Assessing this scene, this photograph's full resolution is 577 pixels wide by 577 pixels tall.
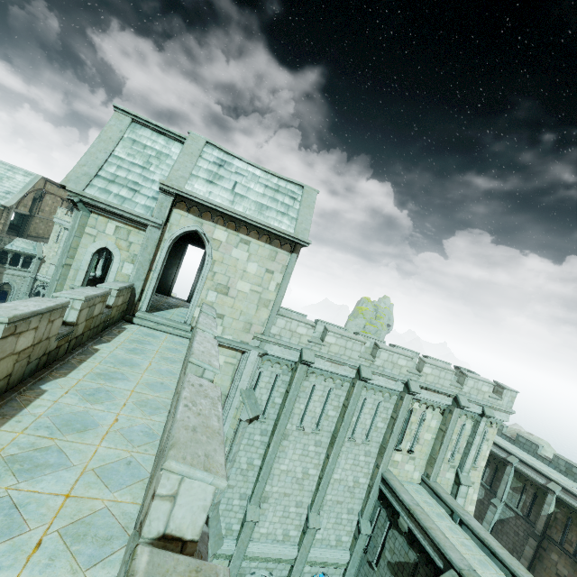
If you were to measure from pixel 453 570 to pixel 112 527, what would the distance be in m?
14.1

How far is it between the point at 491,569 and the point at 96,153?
80.5 feet

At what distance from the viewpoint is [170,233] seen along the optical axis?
12.6 meters

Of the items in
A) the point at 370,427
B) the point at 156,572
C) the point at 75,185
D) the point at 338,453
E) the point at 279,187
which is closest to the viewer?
the point at 156,572

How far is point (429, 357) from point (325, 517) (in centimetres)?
1218

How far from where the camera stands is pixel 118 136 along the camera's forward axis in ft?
42.1

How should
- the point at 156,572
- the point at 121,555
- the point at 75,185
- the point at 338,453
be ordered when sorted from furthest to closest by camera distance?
the point at 338,453 > the point at 75,185 > the point at 121,555 > the point at 156,572

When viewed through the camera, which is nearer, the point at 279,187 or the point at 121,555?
the point at 121,555

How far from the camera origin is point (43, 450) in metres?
4.33

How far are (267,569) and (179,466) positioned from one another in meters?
17.7

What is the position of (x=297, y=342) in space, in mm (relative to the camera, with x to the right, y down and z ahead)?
(478, 2708, 14562)

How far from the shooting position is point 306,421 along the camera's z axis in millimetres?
15289

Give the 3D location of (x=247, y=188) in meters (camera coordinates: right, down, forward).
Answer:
(-1.89, -4.60, 13.31)

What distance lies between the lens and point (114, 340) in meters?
9.47

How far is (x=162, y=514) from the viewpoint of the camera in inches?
107

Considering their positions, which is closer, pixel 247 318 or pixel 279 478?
pixel 247 318

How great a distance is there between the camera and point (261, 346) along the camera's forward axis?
14023 mm

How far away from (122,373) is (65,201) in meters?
60.9

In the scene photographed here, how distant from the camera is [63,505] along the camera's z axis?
3.63 m

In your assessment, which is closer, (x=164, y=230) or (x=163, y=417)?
(x=163, y=417)

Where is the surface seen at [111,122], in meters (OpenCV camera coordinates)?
(-7.94, -7.45, 12.93)

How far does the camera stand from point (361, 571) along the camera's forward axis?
15625mm

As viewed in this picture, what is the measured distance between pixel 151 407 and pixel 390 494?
48.4 feet
